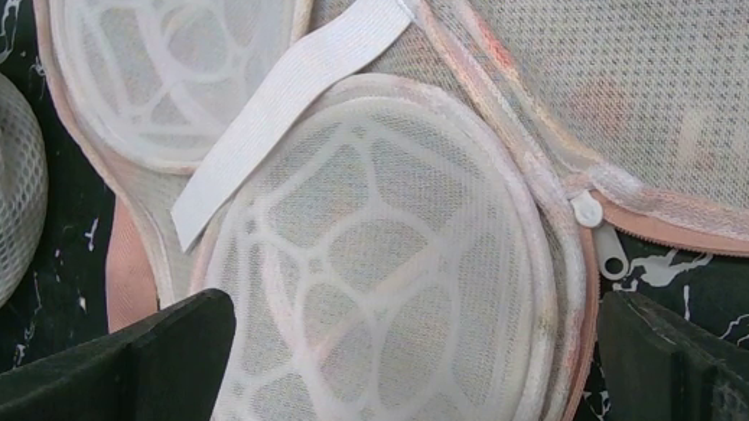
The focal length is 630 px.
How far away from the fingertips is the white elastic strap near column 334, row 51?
Estimated at 105 mm.
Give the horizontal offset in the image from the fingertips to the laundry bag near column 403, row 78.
4 mm left, roughly.
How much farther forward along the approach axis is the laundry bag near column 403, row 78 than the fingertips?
Around 77 mm forward.
